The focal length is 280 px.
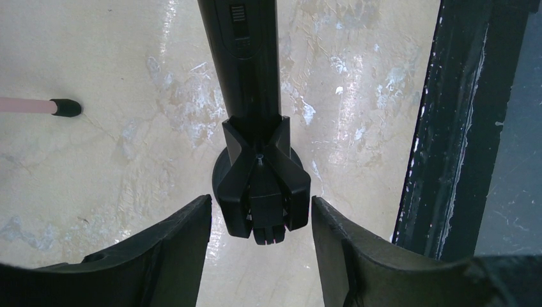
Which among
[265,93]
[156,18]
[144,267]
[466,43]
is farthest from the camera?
[466,43]

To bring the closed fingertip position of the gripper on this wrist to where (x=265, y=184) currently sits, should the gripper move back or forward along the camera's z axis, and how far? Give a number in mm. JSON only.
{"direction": "back", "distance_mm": 25}

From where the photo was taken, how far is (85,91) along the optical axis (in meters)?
0.309

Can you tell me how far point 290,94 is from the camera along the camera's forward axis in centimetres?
33.2

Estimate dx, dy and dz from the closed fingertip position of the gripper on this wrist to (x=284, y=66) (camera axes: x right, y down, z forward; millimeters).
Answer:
(18, -131, 181)

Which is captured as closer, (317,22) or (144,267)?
(144,267)

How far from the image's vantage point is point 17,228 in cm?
31.2

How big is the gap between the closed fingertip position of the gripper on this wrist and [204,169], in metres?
0.196

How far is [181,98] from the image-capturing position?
0.320 metres

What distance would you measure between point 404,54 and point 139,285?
372 millimetres

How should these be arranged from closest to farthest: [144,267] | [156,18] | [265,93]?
1. [144,267]
2. [265,93]
3. [156,18]

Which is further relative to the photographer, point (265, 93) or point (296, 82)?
point (296, 82)

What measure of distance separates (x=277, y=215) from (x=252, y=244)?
233mm

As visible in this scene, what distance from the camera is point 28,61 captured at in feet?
0.989

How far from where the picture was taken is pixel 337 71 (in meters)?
0.335

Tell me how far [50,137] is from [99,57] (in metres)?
0.107

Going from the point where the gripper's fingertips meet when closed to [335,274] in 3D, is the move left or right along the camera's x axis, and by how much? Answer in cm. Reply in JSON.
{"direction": "right", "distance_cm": 2.8}

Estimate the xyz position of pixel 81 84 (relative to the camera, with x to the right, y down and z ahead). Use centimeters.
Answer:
(-22.0, -8.1, 30.8)

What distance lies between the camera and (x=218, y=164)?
32.6cm

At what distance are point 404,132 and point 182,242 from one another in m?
0.325

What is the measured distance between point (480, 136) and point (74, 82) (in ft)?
1.636

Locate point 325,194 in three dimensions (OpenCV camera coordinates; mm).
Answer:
(63, 48, 344)

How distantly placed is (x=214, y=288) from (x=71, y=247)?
0.571 ft

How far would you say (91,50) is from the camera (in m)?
0.307

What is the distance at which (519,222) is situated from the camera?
0.364 meters

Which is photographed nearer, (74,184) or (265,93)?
(265,93)

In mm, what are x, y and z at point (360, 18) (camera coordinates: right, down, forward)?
(104, -168, 334)
